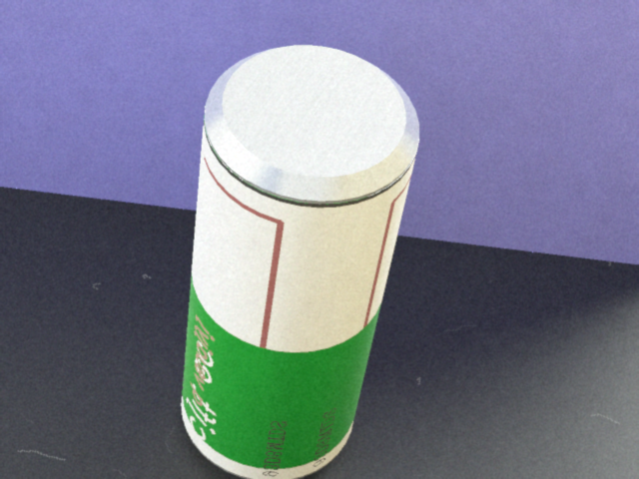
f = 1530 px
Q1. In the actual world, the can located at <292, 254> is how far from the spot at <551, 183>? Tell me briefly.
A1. Just about 156mm.

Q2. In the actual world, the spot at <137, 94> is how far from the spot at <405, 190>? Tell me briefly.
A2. Just about 135mm.

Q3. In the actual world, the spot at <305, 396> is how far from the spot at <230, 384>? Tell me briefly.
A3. Just about 21mm.

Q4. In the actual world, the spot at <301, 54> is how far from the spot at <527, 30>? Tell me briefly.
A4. Just about 98mm.

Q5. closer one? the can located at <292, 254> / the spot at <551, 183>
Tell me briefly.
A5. The can located at <292, 254>, I think.

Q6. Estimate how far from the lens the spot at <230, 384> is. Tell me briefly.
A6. It's 422mm away.

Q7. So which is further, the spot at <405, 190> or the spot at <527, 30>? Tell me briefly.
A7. The spot at <527, 30> is farther.

